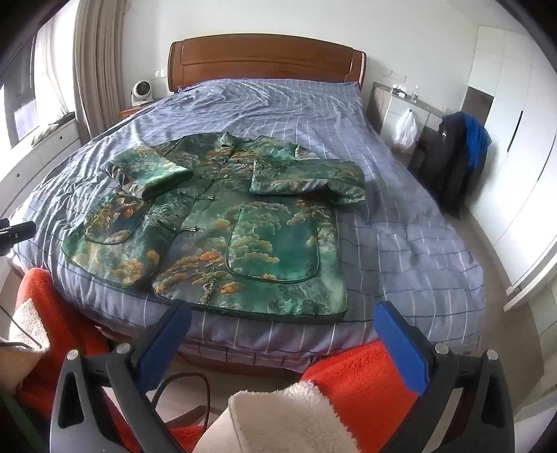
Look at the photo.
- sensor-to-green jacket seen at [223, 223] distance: 14.0 in
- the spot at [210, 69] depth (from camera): 55.7 in
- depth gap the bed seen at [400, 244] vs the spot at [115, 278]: 5.3 in
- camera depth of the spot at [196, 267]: 11.7 in
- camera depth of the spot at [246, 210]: 14.9 in
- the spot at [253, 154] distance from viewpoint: 22.9 in
